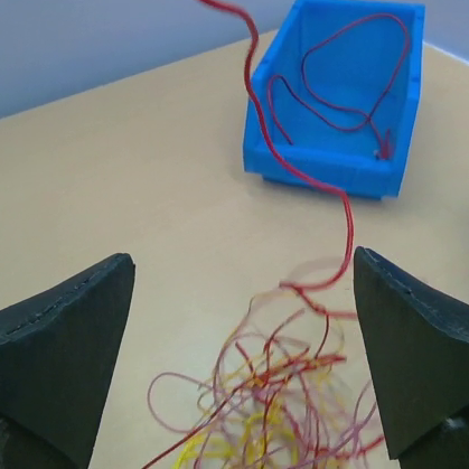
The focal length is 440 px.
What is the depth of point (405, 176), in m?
0.47
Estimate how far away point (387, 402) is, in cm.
11.3
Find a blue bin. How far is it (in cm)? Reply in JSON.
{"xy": [350, 71], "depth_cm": 57.3}
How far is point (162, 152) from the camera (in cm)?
51.2
